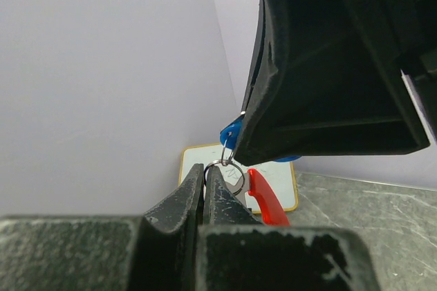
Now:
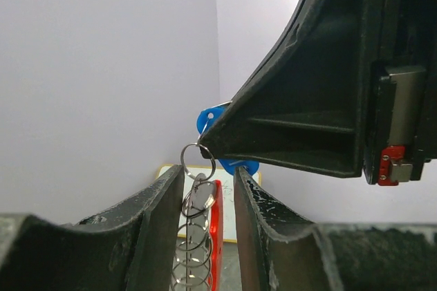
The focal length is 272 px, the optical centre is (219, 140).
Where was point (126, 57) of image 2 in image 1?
[125, 41]
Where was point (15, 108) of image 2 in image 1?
[25, 116]
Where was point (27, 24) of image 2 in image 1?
[15, 23]
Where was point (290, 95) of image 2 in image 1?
moved
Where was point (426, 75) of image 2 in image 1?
moved
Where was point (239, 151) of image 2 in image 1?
moved
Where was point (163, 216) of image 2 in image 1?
on the gripper
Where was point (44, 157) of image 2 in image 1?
[66, 161]
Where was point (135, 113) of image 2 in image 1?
[147, 99]
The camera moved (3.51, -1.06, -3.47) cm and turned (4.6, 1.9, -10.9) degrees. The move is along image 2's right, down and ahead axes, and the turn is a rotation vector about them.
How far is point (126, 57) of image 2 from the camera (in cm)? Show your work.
Same point in image 1: (125, 41)
Lens distortion: small
With the camera's turn undone = (125, 41) rotated by (-4.6, -1.9, 10.9) degrees = (136, 48)
Disparity in x = 136 - 126 = 10 px
Pixels from centre = 136 - 219 = -83 px
Depth = (focal length * move right - pixels from centre * move ahead) / disparity = (272 * 3.51 - (-83) * (-3.47)) / 10 = (954.72 - 288.01) / 10 = 666.71 / 10 = 66.7 cm
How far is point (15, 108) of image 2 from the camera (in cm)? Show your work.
Same point in image 1: (25, 116)
Lens distortion: small
With the camera's turn undone = (25, 116) rotated by (-4.6, -1.9, 10.9) degrees = (19, 100)
Disparity in y = 100 - 108 = -8 px, too small to triangulate
Estimated depth ≈ 50.8 cm
